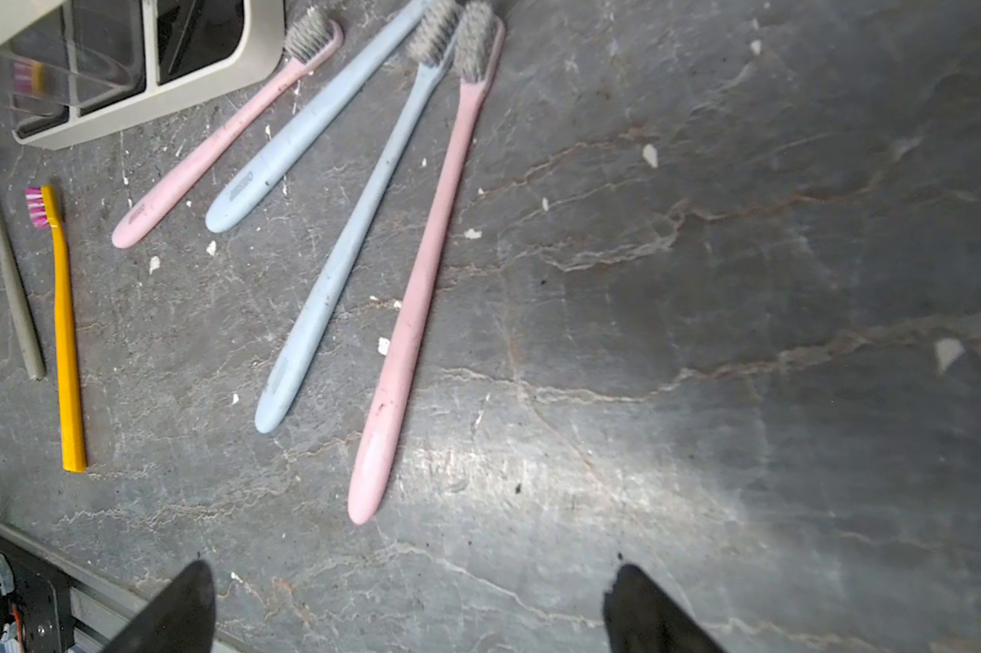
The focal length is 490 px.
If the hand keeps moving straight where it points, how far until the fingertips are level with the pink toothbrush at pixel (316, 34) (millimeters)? 147 millimeters
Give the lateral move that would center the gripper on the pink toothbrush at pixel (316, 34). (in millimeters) 41 millimeters left
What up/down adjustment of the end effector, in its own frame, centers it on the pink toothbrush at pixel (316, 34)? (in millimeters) 90 millimeters up
